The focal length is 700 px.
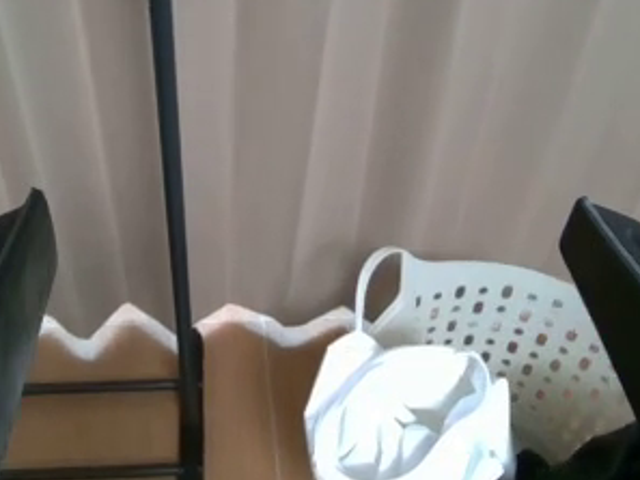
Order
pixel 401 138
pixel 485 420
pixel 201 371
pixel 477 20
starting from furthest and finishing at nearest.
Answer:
1. pixel 201 371
2. pixel 401 138
3. pixel 477 20
4. pixel 485 420

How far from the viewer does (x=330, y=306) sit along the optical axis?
132.8cm

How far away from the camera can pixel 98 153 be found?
1.046 metres

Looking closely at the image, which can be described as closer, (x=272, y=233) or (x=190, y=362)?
(x=190, y=362)

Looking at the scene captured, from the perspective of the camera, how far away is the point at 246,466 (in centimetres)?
109.9

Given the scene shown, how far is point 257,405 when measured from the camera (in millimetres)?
1184

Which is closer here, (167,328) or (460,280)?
(460,280)

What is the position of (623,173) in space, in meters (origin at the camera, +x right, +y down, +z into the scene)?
(0.486, -0.107, 1.177)

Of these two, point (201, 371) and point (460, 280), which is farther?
point (201, 371)

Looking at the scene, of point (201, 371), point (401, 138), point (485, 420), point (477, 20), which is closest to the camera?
point (485, 420)

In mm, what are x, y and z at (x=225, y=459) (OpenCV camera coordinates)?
(-150, 349, 1101)

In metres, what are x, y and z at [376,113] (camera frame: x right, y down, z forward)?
(0.081, -0.187, 1.053)

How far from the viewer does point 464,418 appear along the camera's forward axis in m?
0.759

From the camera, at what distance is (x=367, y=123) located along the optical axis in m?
1.061

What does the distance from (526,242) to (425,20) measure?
48.8cm

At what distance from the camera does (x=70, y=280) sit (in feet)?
3.704

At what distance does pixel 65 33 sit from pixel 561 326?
2.613ft

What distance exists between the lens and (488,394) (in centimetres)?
78.7

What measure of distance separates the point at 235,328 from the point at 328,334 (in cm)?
17.4

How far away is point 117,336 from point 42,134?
45.5cm

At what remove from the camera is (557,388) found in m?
1.090

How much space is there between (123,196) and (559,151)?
68.1 centimetres

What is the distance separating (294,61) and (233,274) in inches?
18.03
